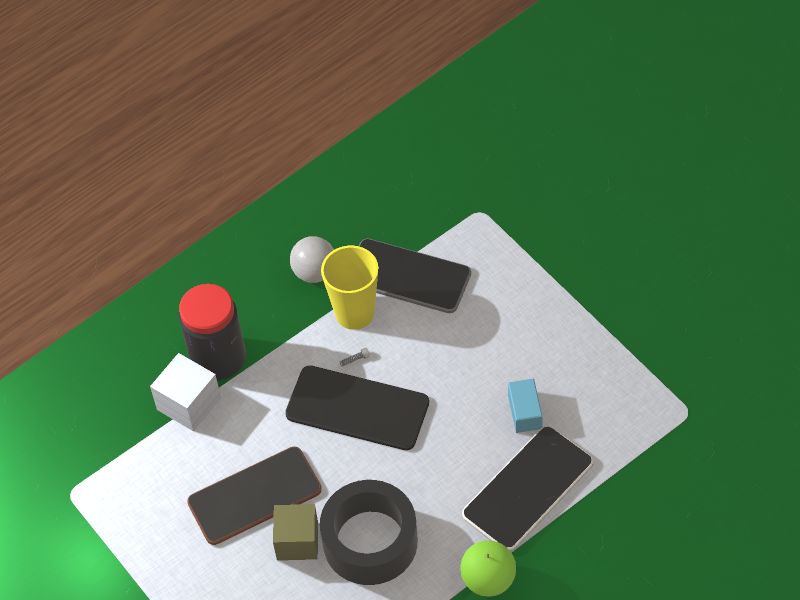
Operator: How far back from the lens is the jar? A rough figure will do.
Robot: Approximately 7 feet.
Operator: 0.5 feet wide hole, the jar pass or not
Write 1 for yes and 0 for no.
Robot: 1
